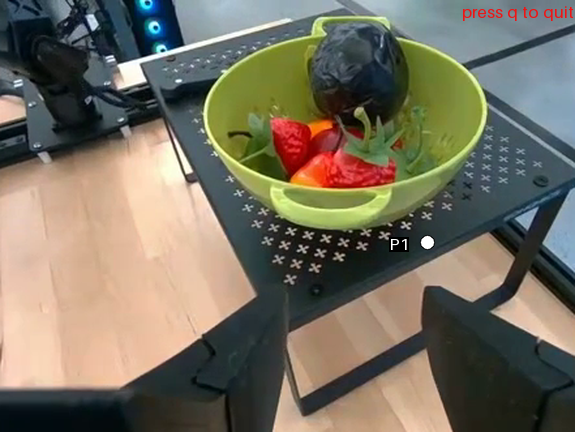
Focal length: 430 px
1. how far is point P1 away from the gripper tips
I estimate 15.5 cm.
